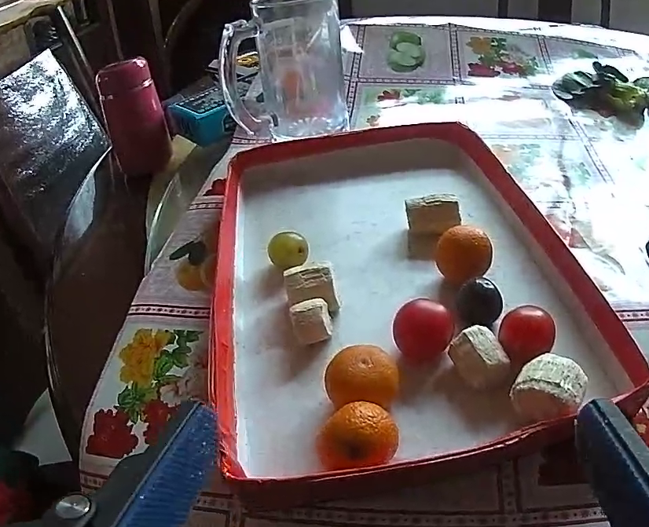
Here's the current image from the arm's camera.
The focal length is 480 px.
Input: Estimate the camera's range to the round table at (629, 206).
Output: 33.4 centimeters
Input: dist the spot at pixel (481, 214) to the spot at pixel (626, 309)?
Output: 13.1 centimeters
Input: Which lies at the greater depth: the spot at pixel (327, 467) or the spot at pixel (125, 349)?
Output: The spot at pixel (125, 349)
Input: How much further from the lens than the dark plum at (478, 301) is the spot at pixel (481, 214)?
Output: 9.1 centimeters
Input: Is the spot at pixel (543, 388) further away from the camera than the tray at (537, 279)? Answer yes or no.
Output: No
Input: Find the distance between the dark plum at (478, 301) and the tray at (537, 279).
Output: 6.1 centimeters
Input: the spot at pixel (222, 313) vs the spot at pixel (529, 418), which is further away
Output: The spot at pixel (222, 313)
